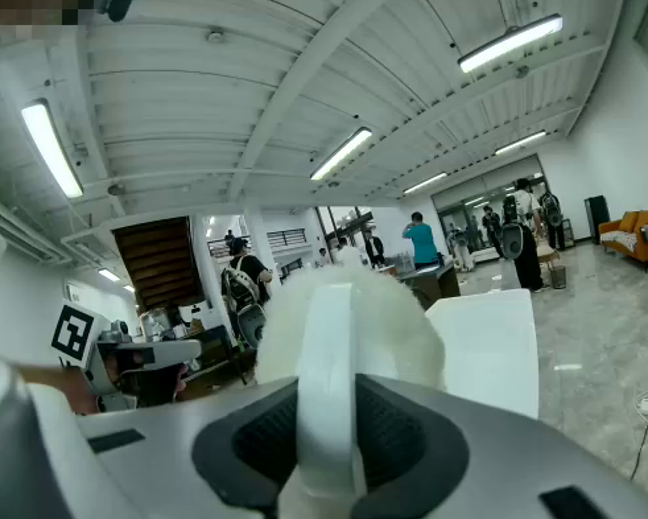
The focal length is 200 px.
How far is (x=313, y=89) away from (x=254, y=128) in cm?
77.1

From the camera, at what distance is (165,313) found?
2920 millimetres

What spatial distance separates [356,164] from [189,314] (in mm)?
3958

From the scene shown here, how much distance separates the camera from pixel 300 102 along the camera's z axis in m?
1.84

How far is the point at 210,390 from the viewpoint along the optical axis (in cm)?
221.2

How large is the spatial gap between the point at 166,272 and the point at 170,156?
2.46 meters

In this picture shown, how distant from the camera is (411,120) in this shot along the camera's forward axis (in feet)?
8.11

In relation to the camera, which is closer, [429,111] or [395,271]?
[429,111]

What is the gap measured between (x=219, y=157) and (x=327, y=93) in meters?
1.49

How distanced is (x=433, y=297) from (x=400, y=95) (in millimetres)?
2436

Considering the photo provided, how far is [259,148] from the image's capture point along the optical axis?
2.16m

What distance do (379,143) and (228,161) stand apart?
228.2 cm

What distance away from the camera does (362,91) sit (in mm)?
1859

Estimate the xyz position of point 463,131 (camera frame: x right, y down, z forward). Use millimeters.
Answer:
(2525, -2423, 2893)

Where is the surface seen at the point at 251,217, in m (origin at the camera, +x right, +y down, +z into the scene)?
(-1.257, -0.738, 3.367)

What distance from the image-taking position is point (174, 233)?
309.6 cm

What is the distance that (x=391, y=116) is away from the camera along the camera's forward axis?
2.38m

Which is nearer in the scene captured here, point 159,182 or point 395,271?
point 159,182

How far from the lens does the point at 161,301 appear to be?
11.601 feet

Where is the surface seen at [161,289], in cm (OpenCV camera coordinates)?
(-330.4, 55.9, 344.3)
